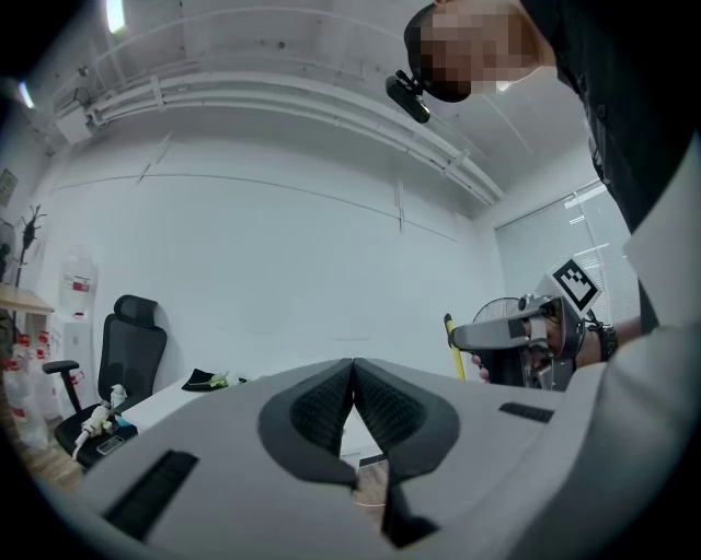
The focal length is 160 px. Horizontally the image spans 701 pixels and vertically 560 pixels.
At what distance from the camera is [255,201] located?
3.460 ft

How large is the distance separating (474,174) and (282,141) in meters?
2.032

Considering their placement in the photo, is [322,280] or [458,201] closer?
[322,280]

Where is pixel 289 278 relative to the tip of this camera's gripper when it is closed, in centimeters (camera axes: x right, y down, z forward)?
(-40.8, -6.0, 93.0)

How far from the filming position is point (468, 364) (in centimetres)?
138.2

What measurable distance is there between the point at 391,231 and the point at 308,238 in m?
0.735

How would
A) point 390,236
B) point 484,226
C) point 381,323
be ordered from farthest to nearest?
point 484,226
point 390,236
point 381,323

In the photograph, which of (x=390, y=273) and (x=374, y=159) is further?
(x=374, y=159)

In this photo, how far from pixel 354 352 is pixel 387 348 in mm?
264

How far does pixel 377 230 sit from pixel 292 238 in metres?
0.696

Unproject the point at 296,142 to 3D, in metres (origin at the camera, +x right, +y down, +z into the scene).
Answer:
(-0.530, -1.328, 1.288)

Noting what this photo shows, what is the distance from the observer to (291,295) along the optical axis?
102.1 centimetres

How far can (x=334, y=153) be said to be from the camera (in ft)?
4.616

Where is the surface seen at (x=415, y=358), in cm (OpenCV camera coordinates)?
(53.0, 65.0, 123.1)

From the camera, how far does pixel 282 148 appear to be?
4.010ft

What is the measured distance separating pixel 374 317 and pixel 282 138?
6.091ft

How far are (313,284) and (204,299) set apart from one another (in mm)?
715

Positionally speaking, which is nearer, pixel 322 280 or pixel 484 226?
pixel 322 280

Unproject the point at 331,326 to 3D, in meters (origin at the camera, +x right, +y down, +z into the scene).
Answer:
(-0.131, 0.313, 1.065)

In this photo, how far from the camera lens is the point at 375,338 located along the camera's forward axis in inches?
45.31

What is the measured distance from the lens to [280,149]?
1.216 meters

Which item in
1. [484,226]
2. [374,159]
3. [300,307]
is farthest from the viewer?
[484,226]

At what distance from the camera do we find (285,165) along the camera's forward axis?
1.196 metres

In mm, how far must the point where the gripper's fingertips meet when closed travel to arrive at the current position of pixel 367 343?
1095

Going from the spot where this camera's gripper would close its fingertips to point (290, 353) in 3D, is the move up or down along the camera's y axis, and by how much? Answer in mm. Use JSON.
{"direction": "down", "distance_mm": 407}

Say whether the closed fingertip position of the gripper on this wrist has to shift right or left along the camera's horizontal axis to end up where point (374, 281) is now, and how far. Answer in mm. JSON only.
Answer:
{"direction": "right", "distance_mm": 167}

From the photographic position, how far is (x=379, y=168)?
1563 millimetres
